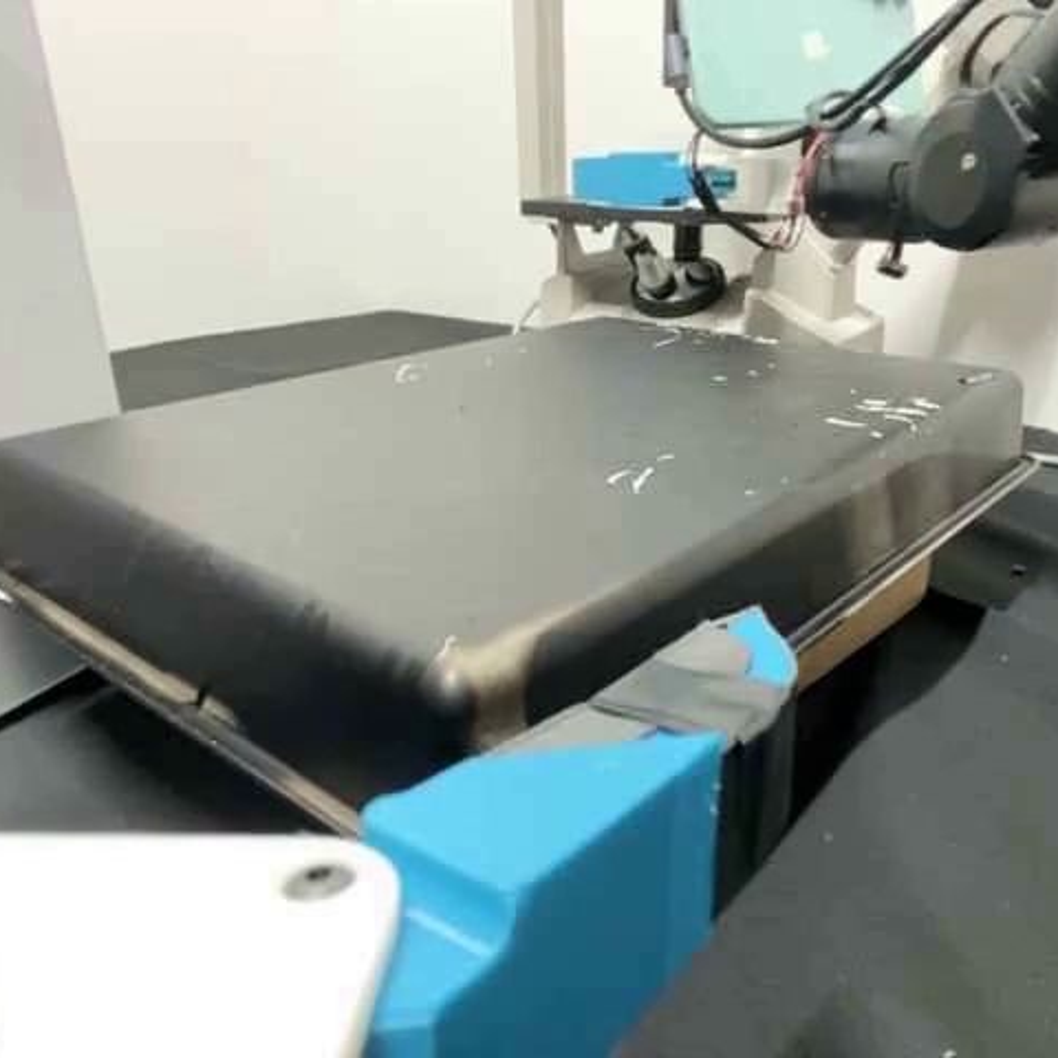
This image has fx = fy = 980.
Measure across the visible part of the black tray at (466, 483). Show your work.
Real size: about 38.8 cm
Opposite edges: (82, 653), (1020, 454)
Size in the image = sqrt((1020 - 82)^2 + (653 - 454)^2) = 959 px
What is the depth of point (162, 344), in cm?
114.3
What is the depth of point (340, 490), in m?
0.308
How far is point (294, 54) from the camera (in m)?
1.157
